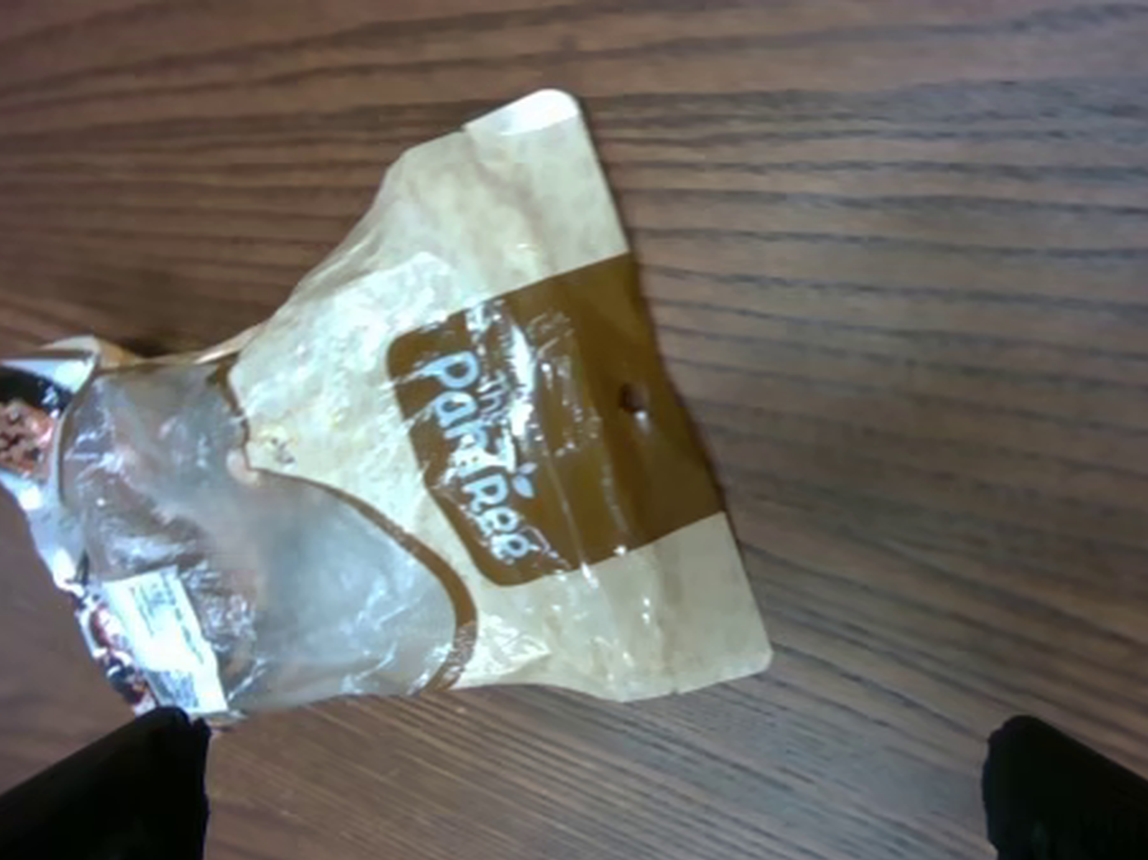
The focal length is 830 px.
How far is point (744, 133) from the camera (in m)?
0.190
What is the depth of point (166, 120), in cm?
25.1
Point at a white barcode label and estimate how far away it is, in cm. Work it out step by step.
Position in the image: (151, 606)
Endpoints: (137, 576), (198, 713)
Span in pixels = sqrt((198 - 137)**2 + (713 - 576)**2) = 150 px
Physical span ~ 4.7 cm
Distance = focal length * physical span / span in pixels = 830 * 4.7 / 150 = 26.0 cm
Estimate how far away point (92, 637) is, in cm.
27.6
